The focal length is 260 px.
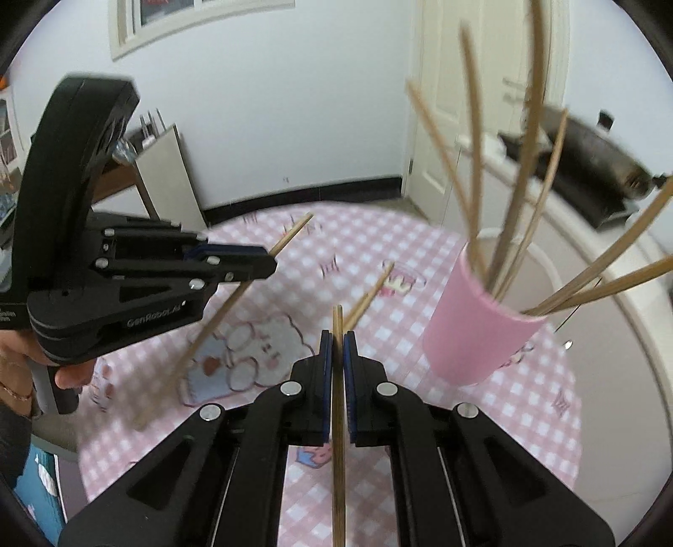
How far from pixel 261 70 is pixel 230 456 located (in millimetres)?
1510

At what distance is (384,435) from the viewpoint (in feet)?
0.22

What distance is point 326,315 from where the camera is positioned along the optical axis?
0.825 feet

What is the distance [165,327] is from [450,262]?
29.7cm

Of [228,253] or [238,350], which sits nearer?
[228,253]

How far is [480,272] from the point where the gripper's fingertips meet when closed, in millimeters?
94

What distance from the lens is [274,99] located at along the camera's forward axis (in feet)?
3.78

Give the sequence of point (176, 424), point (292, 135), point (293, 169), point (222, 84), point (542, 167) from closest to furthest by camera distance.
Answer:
point (176, 424), point (542, 167), point (222, 84), point (292, 135), point (293, 169)

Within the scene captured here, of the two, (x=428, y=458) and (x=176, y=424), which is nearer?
(x=428, y=458)

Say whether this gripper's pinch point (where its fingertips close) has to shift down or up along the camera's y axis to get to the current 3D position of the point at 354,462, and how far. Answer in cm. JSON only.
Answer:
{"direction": "down", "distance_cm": 10.4}

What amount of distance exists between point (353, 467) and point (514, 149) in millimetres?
534

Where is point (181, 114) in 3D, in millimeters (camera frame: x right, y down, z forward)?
(-845, -877, 1043)

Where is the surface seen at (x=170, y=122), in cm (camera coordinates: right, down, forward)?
(-91.7, -84.7, 104.7)

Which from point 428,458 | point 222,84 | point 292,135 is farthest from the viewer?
point 292,135

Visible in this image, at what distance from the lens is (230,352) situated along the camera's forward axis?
0.733 ft

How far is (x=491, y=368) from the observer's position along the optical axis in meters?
0.17

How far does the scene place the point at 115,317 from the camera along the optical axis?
66 millimetres

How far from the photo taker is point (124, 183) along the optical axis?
0.68 m

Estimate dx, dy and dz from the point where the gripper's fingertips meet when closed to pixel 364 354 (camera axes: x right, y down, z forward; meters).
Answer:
(0.024, 0.034, 0.093)

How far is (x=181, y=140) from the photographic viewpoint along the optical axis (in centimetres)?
114.6

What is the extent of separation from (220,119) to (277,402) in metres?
1.52

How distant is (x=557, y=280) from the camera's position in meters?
0.13

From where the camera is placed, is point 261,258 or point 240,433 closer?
point 240,433

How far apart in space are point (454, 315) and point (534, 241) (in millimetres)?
306

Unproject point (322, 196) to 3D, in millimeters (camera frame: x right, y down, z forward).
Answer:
(-89, -517, 1677)

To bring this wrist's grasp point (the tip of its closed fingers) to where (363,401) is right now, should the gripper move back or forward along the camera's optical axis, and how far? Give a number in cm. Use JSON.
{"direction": "back", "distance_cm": 5.3}

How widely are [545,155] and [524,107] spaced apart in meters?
0.52
